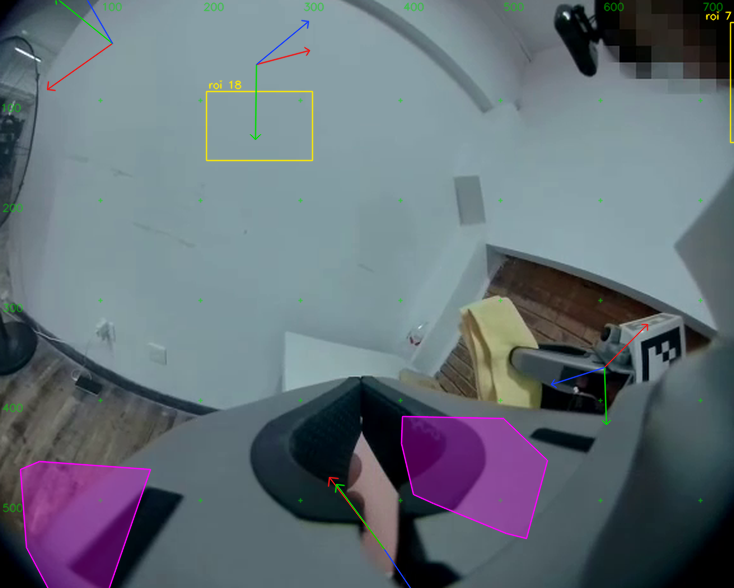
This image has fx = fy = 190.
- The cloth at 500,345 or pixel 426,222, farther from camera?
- pixel 426,222
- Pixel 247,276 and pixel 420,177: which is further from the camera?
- pixel 420,177
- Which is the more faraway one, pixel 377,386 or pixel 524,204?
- pixel 524,204
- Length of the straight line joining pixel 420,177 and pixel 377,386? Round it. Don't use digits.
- eighty-five centimetres
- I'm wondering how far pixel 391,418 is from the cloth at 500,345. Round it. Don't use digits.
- eighteen centimetres
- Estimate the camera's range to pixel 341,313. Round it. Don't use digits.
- eighty-one centimetres
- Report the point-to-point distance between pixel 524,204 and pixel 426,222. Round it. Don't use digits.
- forty-six centimetres
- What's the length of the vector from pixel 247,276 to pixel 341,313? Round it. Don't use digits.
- forty centimetres
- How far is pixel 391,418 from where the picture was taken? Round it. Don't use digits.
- eight centimetres
